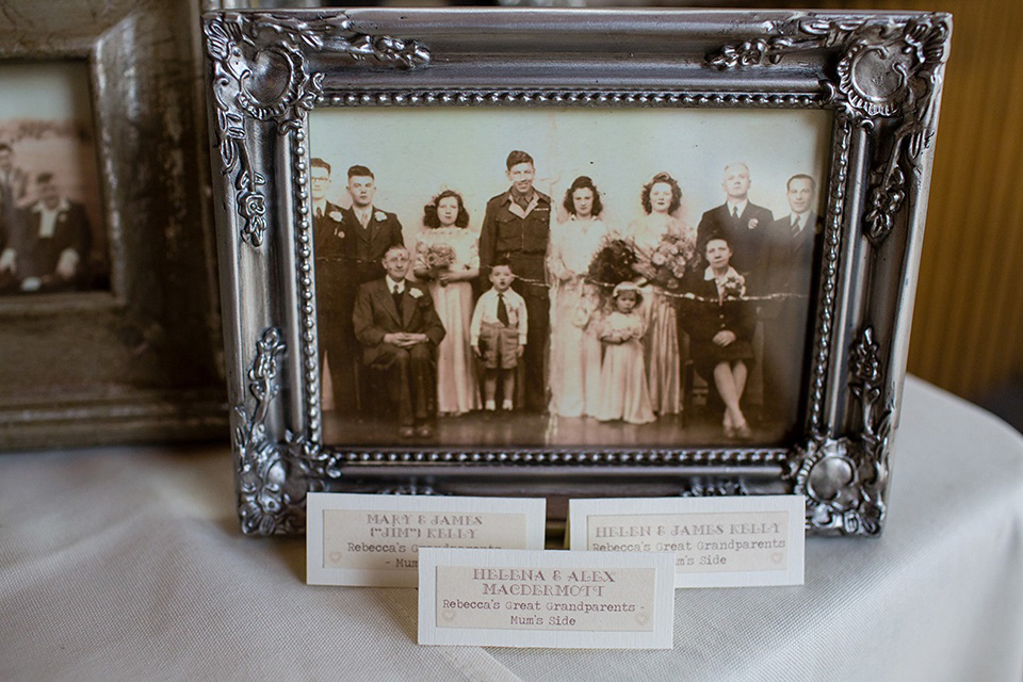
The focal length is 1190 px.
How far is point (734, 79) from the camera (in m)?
0.396
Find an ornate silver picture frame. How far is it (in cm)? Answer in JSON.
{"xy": [561, 84], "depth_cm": 39.6}
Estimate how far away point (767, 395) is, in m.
0.430
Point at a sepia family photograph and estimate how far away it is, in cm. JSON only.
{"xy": [565, 274], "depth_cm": 41.7}
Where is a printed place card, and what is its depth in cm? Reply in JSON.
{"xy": [547, 599], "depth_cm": 38.7}
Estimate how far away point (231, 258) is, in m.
0.404
